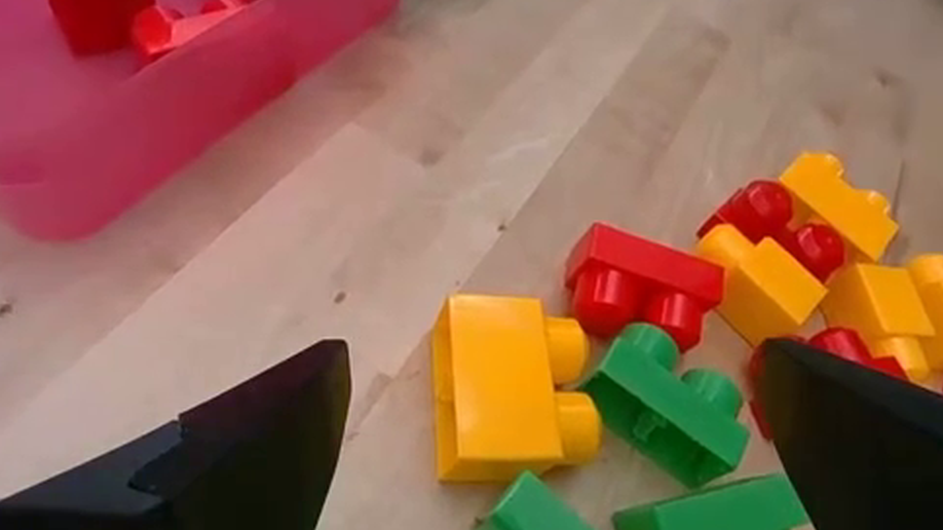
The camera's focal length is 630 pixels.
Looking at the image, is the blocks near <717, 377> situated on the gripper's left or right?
right

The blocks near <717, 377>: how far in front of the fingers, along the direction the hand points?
approximately 13 centimetres

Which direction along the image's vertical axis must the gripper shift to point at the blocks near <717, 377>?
down

